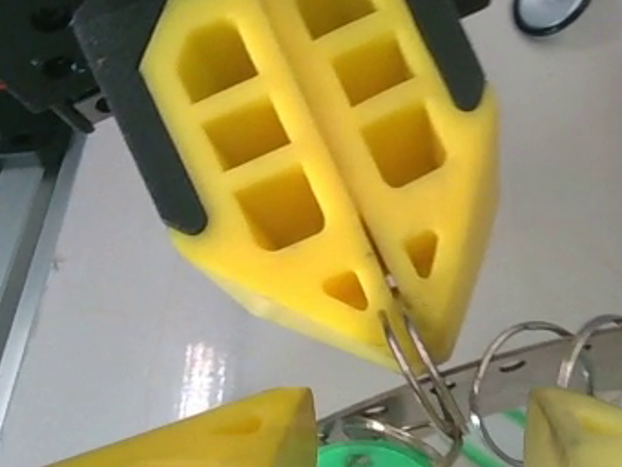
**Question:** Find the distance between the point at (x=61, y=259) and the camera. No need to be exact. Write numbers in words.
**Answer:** thirty-two centimetres

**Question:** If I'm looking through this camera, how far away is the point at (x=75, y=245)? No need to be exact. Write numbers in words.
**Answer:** thirty-two centimetres

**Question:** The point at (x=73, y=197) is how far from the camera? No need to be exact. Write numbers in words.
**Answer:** thirty-four centimetres

